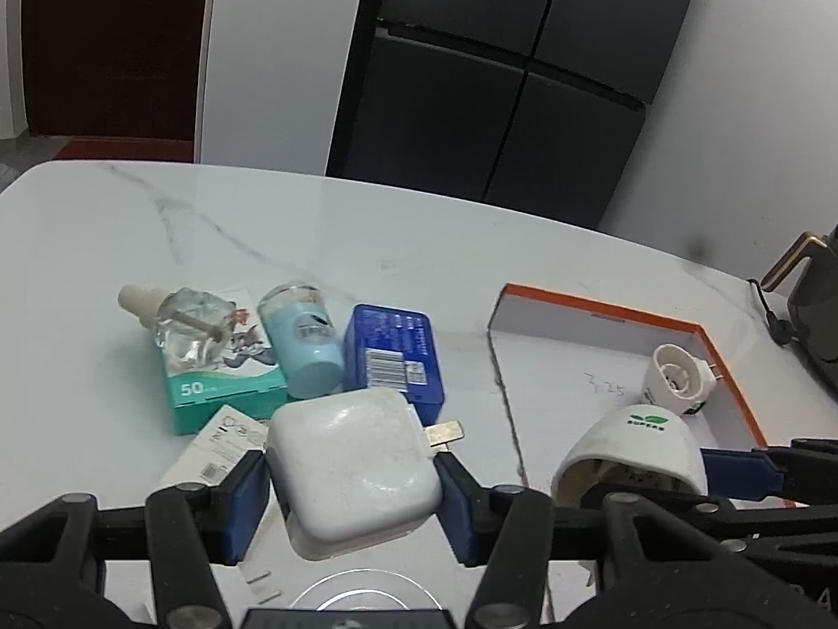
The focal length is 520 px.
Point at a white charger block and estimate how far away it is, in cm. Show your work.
Position in the image: (350, 462)
Edge pixels: (277, 488), (430, 446)
Span in the image = sqrt((430 - 277)^2 + (488 - 446)^2) = 159 px
Physical span ≈ 4.1 cm
Depth = focal length * physical span / span in the image = 520 * 4.1 / 159 = 13.4 cm
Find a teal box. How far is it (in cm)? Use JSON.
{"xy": [245, 380], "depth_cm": 30.8}
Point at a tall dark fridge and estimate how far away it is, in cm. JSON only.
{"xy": [525, 1], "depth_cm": 103.0}
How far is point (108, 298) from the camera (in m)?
0.38
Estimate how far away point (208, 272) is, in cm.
42.4
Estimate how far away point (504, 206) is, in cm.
144.3
